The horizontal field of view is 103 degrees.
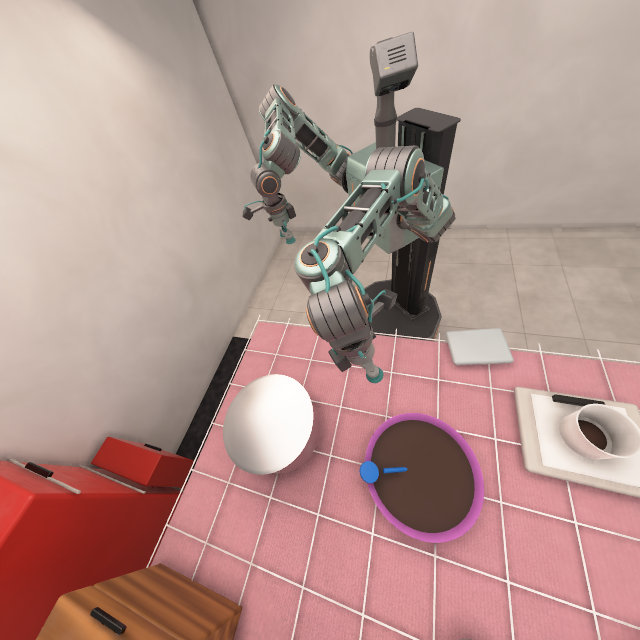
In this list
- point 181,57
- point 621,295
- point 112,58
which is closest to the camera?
point 112,58

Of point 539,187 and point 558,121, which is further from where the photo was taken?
point 539,187

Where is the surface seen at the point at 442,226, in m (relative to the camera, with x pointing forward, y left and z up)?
(0.737, -0.355, 0.271)

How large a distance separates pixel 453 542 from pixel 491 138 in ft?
7.05

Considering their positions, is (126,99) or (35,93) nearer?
(35,93)

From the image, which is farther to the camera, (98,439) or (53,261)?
(98,439)

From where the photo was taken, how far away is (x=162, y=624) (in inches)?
19.89

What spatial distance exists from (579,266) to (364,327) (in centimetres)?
230.8

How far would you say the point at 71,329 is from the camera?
42.02 inches

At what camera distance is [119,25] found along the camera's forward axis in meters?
1.12

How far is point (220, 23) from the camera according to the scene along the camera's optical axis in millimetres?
1515

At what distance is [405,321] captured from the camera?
1.54 m

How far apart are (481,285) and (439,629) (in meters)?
1.85

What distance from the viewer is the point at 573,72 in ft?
4.38

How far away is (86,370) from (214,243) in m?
1.05

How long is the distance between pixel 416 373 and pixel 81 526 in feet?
3.96

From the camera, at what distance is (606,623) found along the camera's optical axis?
1.691 ft

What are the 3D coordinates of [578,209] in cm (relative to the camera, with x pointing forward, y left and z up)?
(186.3, -189.2, 80.9)

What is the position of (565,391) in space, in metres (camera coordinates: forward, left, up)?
(0.752, -0.725, -0.211)

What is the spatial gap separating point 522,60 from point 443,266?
3.839ft

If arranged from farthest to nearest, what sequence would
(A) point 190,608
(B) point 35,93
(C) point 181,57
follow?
(C) point 181,57 → (B) point 35,93 → (A) point 190,608

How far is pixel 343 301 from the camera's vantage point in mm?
314

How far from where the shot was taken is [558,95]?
141.5 cm
